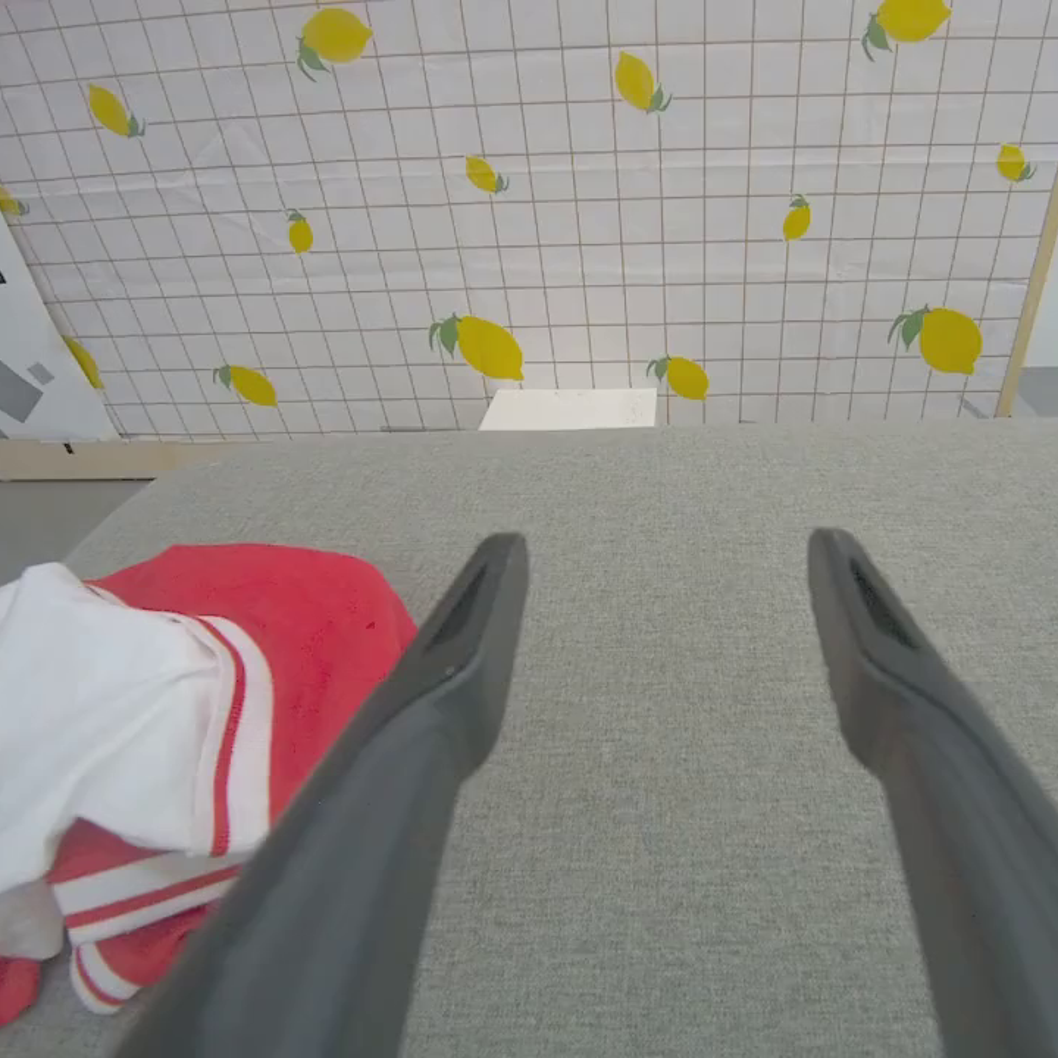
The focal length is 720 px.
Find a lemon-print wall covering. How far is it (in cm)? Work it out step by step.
Position in the image: (384, 207)
Opposite edges: (8, 218), (1044, 218)
Apparent size = 1044 − 8 = 1036 px
Actual size ≈ 123.7 cm
Distance from the camera = focal length × actual size / apparent size = 720 × 123.7 / 1036 = 86.0 cm
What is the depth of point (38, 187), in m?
0.83
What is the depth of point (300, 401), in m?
0.99
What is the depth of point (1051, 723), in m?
0.24
